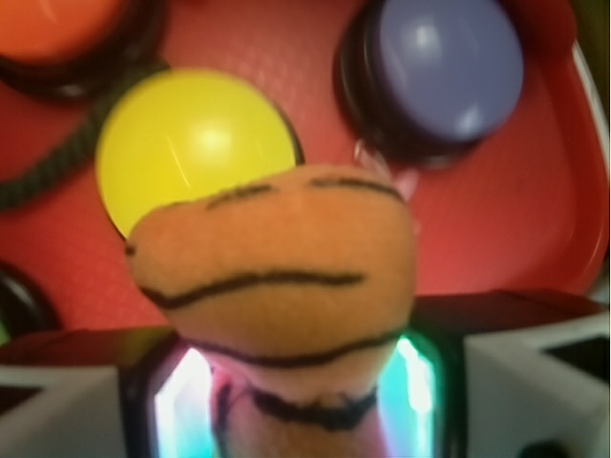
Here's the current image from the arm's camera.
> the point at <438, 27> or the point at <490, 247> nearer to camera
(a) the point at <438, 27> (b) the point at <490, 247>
a
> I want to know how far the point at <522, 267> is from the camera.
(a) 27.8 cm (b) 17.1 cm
b
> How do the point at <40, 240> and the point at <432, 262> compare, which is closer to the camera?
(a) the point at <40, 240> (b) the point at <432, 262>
a
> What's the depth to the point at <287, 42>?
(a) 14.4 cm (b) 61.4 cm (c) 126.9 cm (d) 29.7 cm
a
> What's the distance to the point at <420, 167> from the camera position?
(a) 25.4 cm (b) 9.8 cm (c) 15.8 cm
c
